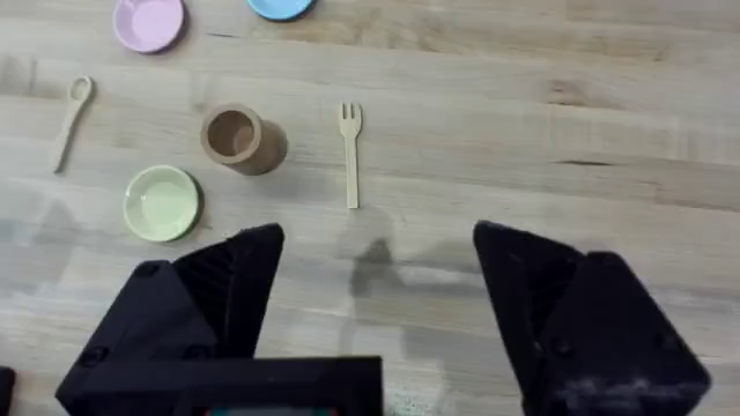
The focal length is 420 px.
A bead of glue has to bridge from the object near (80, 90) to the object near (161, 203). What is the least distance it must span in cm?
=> Approximately 9 centimetres.
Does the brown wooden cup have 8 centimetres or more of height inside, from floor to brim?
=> No.
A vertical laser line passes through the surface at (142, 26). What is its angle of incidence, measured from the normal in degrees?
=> Approximately 2 degrees.
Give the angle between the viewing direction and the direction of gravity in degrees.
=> Approximately 7 degrees.
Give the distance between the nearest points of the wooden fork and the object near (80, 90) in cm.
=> Approximately 27 centimetres.
